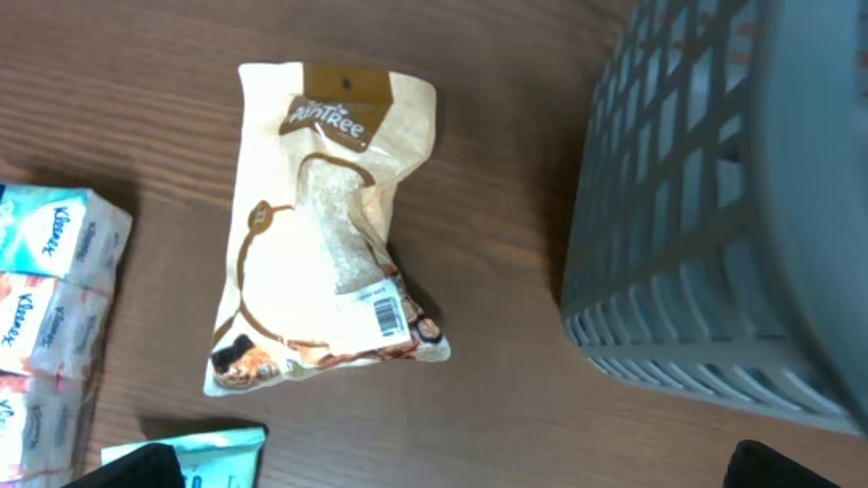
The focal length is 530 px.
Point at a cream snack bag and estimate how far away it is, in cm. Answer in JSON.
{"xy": [319, 313], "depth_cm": 32.4}
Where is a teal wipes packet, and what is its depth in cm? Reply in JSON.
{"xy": [219, 456], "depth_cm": 30.8}
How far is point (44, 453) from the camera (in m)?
0.289
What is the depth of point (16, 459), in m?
0.269
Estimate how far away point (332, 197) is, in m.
0.340
